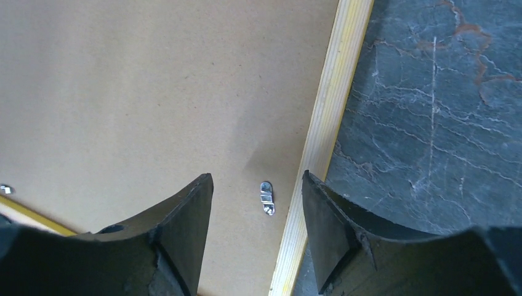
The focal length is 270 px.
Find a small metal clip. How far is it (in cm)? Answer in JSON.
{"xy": [266, 197], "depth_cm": 18.0}
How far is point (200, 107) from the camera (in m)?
0.185
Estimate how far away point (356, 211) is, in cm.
9.0
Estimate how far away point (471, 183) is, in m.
0.141
